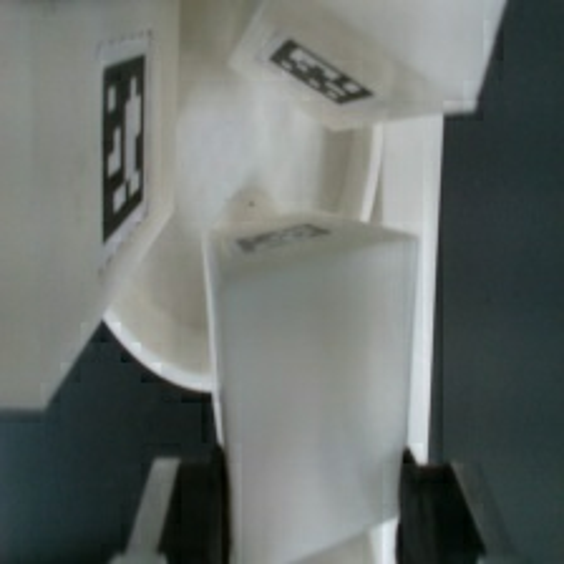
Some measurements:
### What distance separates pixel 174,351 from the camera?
15.4 centimeters

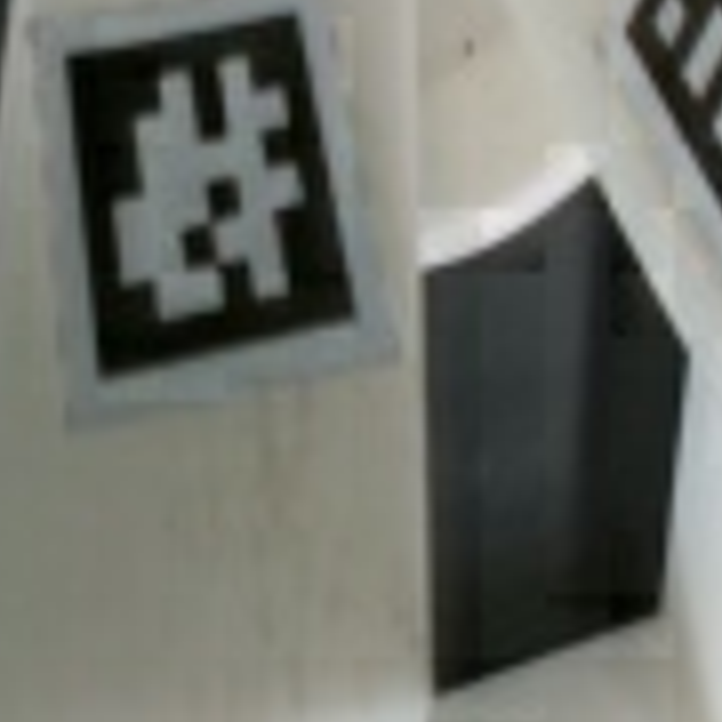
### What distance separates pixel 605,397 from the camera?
23.6 centimeters

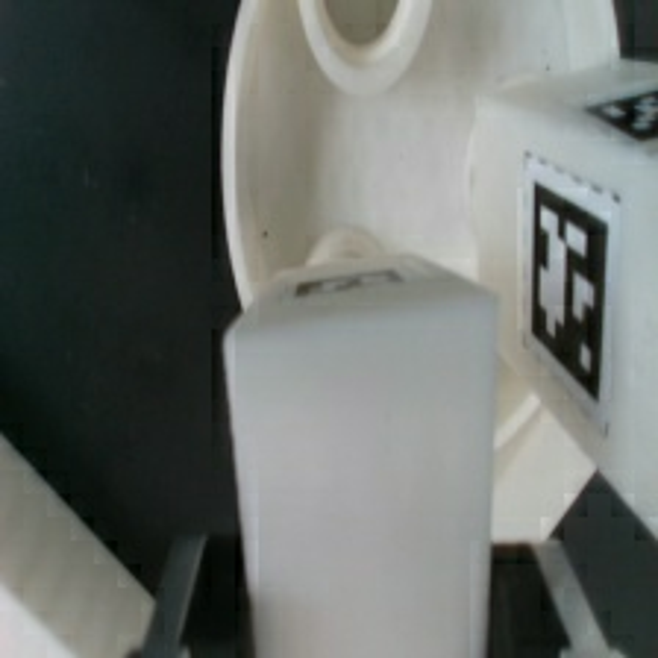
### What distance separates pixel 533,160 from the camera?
9.8 centimeters

